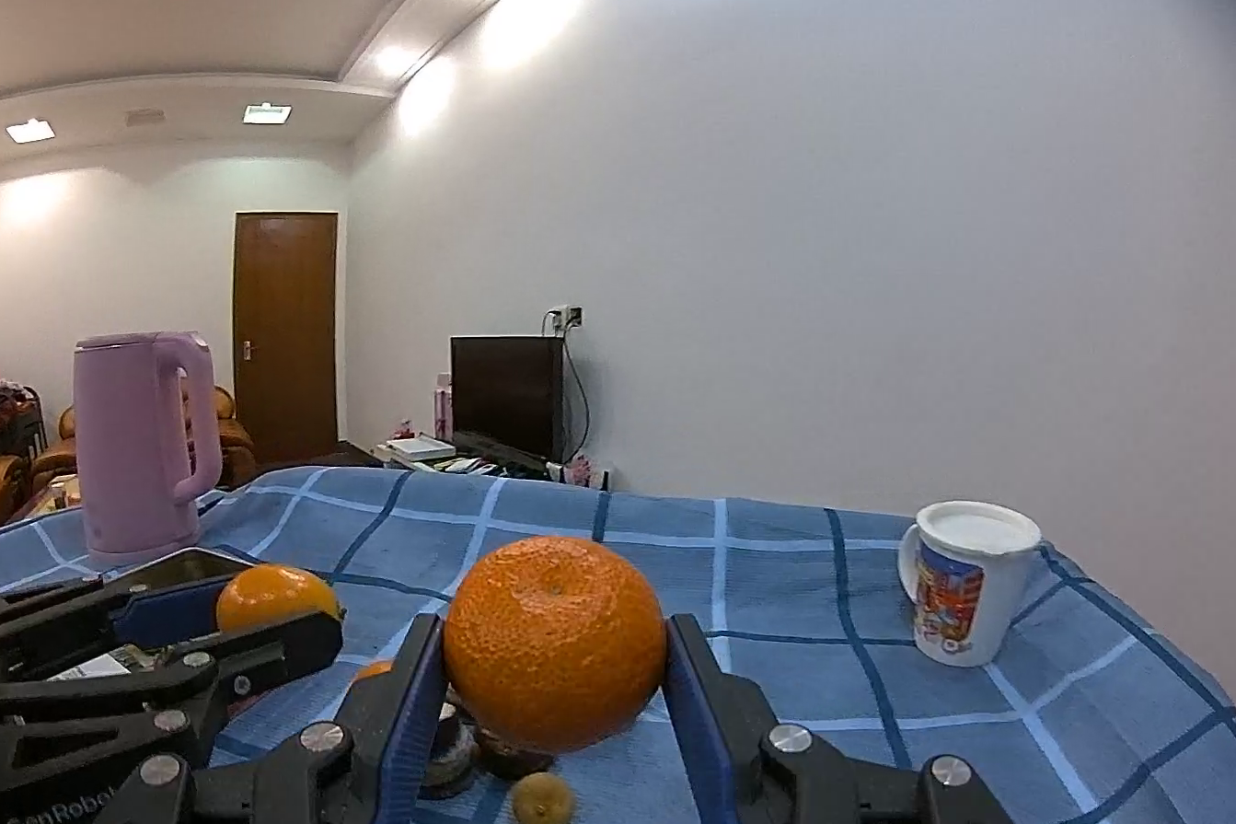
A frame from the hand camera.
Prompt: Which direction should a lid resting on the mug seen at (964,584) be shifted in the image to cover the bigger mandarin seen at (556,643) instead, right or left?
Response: left

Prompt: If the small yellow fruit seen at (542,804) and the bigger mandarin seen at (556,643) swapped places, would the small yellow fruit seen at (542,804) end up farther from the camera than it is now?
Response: no

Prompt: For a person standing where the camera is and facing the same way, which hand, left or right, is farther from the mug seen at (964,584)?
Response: left

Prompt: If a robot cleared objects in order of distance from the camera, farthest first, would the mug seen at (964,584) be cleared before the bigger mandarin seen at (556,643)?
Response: yes

